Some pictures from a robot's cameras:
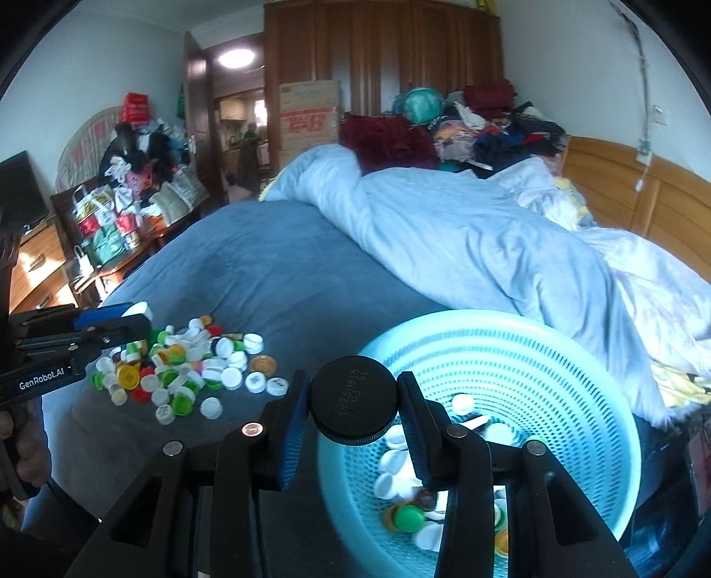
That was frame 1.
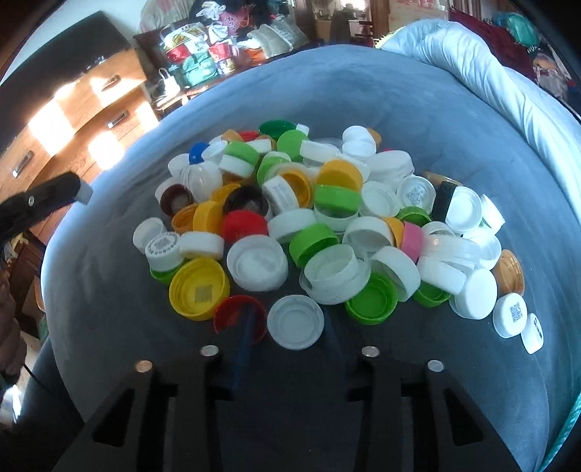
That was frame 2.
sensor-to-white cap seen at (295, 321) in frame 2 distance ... 11.0 cm
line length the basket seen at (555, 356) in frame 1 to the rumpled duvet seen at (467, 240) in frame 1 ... 38.5 cm
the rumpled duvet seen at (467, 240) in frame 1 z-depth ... 58.7 cm
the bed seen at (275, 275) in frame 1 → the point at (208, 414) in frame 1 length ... 39.1 cm
